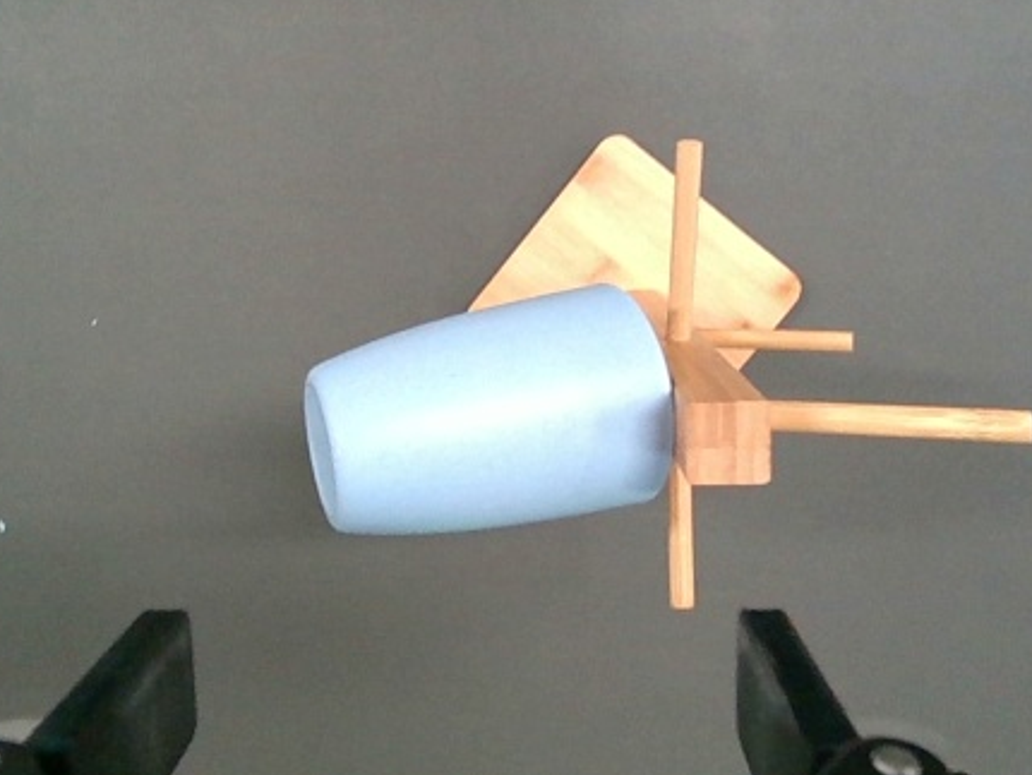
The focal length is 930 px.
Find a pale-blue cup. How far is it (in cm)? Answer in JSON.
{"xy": [514, 413], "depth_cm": 28.7}
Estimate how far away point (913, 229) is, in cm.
59.5
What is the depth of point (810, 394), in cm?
61.0
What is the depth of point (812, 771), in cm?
11.3
